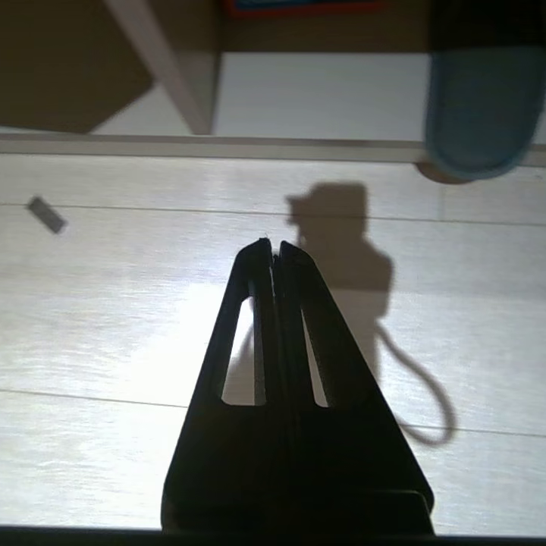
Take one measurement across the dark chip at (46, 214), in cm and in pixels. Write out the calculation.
Real size ≈ 4.6 cm
Endpoints: (31, 200), (61, 229)
Size in the image = √((61 - 31)² + (229 - 200)²) = 42 px
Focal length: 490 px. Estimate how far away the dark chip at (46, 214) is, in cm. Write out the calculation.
Distance = focal length × real size / size in the image = 490 × 4.6 / 42 = 53.7 cm
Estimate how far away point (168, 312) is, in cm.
50.3
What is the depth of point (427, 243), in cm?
47.6
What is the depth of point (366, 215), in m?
0.48
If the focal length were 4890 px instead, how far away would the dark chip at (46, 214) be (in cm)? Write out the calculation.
Distance = focal length × real size / size in the image = 4890 × 4.6 / 42 = 535.6 cm
